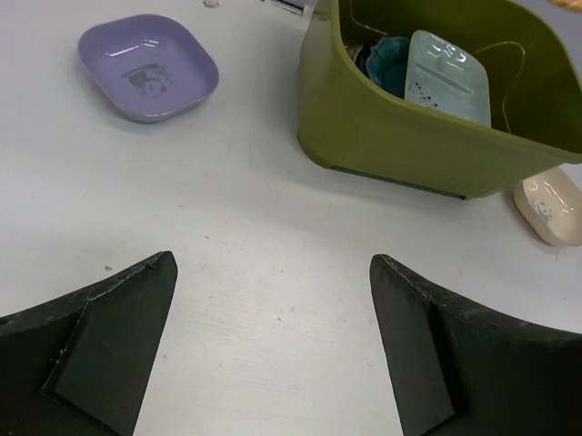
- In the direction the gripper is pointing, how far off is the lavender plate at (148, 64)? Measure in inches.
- 14.6 in
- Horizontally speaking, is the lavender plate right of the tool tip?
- no
